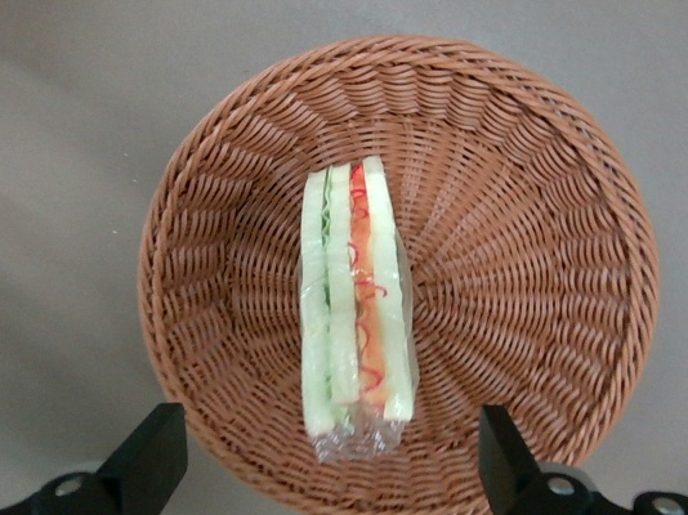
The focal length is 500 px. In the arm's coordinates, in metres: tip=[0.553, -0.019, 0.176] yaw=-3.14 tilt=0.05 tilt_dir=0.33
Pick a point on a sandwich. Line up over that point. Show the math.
Sandwich: pixel (356, 307)
Spot straight below the gripper: (351, 342)
Offset right in the picture ≈ 0.001 m
Offset up in the picture ≈ 0.013 m
Picture right, in the arm's axes = (cos(yaw), sin(yaw)) = (cos(-3.14), sin(-3.14)) = (-1.000, -0.002)
Picture up, in the arm's axes = (-sin(yaw), cos(yaw)) = (0.002, -1.000)
Move = offset right · picture right + offset up · picture up = 0.001 · (-1.000, -0.002) + 0.013 · (0.002, -1.000) = (-0.001, -0.013) m
New position = tip + move = (0.553, -0.019) + (-0.001, -0.013) = (0.552, -0.032) m
Length of the move = √((-0.001)² + (-0.013)²) = 0.013 m
Already lined up (within 0.02 m)? 0.013 < 0.02, so yes
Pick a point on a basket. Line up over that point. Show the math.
Basket: pixel (537, 260)
Spot straight below the gripper: (351, 342)
Offset right in the picture ≈ 0.110 m
Offset up in the picture ≈ 0.018 m
Picture right, in the arm's axes = (cos(yaw), sin(yaw)) = (cos(-3.14), sin(-3.14)) = (-1.000, -0.002)
Picture up, in the arm's axes = (-sin(yaw), cos(yaw)) = (0.002, -1.000)
Move = offset right · picture right + offset up · picture up = 0.110 · (-1.000, -0.002) + 0.018 · (0.002, -1.000) = (-0.110, -0.018) m
New position = tip + move = (0.553, -0.019) + (-0.110, -0.018) = (0.443, -0.037) m
Length of the move = √((-0.110)² + (-0.018)²) = 0.111 m
Already lined up (within 0.02 m)? 0.111 ≥ 0.02, so no
